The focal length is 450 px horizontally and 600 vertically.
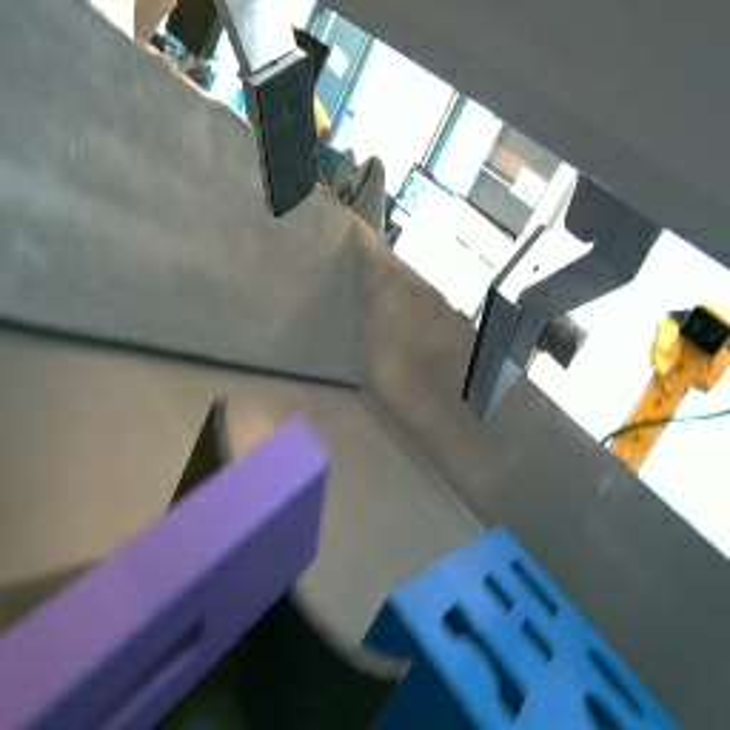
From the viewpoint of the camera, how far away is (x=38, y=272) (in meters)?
0.288

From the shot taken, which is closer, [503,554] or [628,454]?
[503,554]

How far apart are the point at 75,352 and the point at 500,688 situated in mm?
313

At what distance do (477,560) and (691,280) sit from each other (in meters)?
2.847

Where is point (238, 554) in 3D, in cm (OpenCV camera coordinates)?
(-3.5, 4.2, 13.2)

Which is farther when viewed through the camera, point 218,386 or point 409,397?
point 409,397

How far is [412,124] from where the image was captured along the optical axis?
15.010ft

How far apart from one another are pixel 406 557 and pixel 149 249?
28.9 centimetres

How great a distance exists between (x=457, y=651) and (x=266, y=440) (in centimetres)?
15.0

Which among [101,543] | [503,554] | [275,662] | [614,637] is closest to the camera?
[275,662]

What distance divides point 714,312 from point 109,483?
0.631 m

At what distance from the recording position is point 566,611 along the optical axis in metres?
0.367

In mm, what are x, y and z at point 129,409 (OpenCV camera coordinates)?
(-150, 22, 292)

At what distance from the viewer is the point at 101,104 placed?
0.344 m

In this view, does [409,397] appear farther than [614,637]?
Yes

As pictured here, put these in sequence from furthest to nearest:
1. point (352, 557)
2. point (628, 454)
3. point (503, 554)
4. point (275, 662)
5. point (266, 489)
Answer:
1. point (628, 454)
2. point (503, 554)
3. point (352, 557)
4. point (275, 662)
5. point (266, 489)

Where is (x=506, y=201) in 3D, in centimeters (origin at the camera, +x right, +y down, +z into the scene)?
(132.8, -109.3, 394.1)

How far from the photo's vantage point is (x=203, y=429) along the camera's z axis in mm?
207

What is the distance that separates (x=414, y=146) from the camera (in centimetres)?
452.9

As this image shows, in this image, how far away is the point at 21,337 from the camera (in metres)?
0.276

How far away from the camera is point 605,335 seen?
2.673 m

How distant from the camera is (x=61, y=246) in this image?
303 mm

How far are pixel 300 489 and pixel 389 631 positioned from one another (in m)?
0.118
